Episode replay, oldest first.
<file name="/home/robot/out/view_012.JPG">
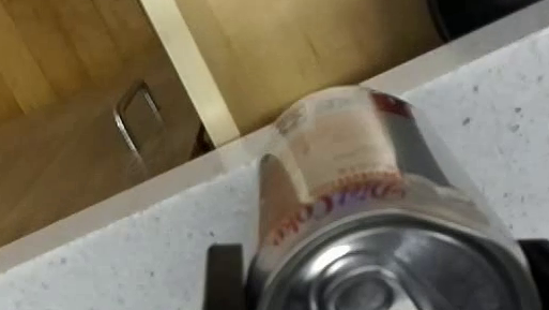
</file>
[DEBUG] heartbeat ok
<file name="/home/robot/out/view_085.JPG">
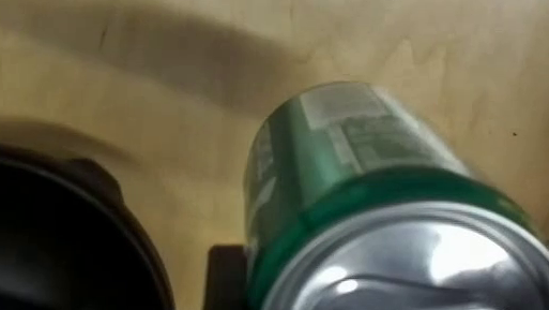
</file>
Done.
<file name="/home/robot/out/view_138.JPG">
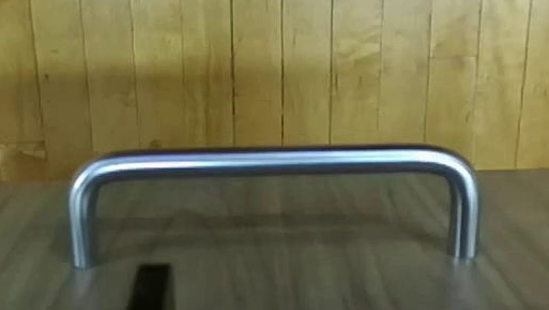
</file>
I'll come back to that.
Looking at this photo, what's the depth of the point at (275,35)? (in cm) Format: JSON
{"value_cm": 58.0}

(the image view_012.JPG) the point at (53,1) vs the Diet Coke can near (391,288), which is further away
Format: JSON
{"value": "point at (53,1)"}

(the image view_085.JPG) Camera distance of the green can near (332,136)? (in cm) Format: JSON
{"value_cm": 16.7}

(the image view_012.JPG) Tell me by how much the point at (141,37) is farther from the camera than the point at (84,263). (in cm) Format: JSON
{"value_cm": 83.3}

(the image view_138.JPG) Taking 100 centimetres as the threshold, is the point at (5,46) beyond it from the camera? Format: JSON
{"value": false}

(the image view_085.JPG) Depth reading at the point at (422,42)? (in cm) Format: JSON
{"value_cm": 27.8}

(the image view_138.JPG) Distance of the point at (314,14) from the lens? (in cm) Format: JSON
{"value_cm": 57.7}

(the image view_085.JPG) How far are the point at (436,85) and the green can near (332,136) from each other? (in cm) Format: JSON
{"value_cm": 12.6}

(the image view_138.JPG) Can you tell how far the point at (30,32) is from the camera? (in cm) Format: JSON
{"value_cm": 57.7}

